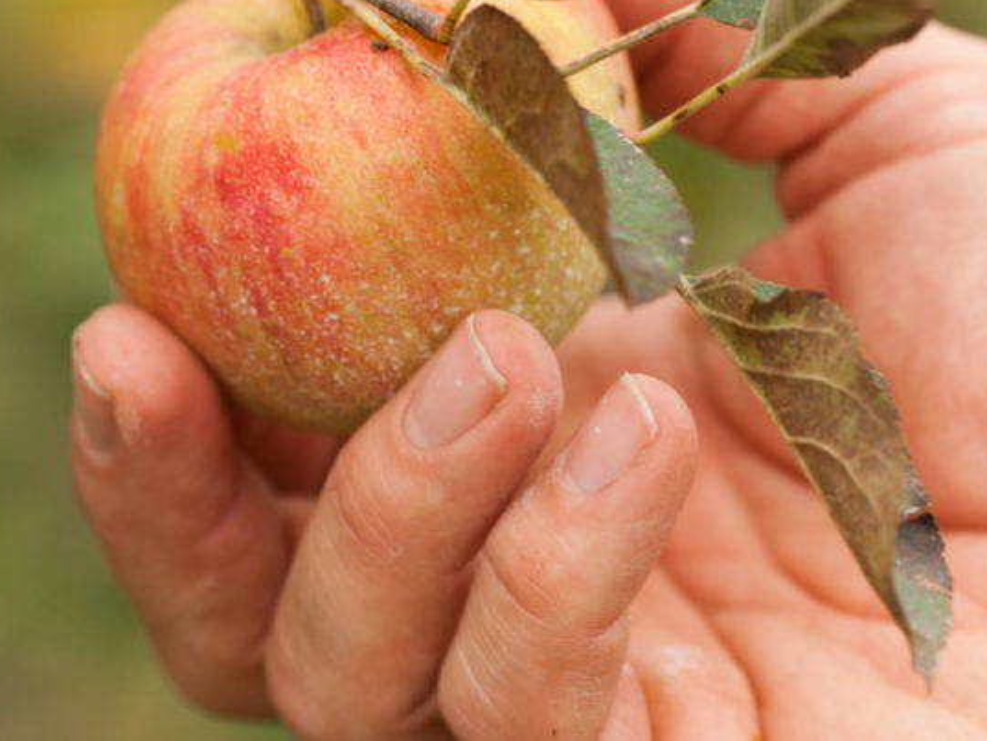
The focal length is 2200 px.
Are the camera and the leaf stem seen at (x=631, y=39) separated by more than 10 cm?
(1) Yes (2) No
1
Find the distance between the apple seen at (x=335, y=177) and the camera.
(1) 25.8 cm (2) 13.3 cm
1
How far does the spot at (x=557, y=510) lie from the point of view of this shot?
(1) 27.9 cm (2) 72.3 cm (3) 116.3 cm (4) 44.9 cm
1
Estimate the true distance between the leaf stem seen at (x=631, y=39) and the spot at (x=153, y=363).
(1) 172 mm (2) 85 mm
2
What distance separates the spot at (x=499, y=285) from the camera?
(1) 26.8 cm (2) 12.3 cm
1
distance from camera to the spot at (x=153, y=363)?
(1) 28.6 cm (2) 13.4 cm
1
